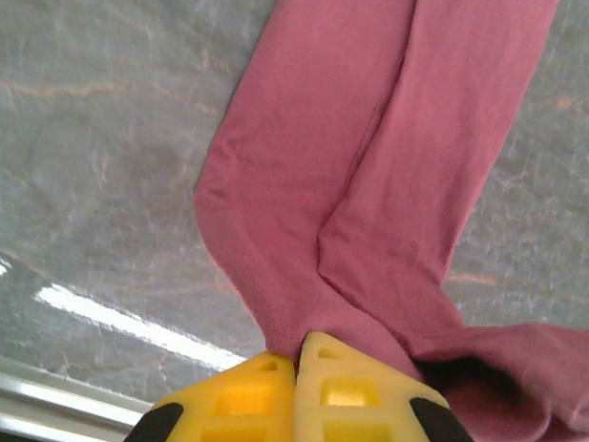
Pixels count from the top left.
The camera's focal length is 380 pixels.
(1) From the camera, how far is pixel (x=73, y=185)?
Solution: Approximately 20.4 centimeters.
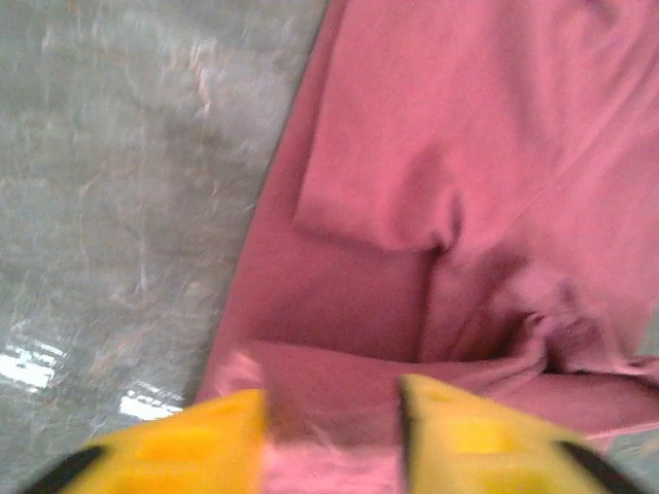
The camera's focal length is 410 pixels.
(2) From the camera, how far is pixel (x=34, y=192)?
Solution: Approximately 13.0 centimeters.
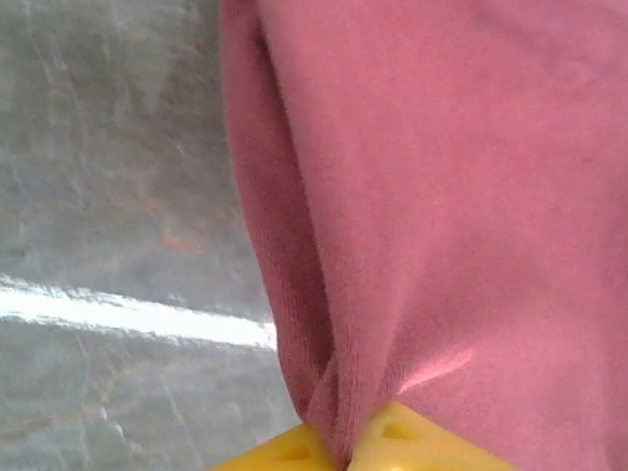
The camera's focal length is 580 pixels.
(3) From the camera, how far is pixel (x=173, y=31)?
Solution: Approximately 16.9 centimeters.
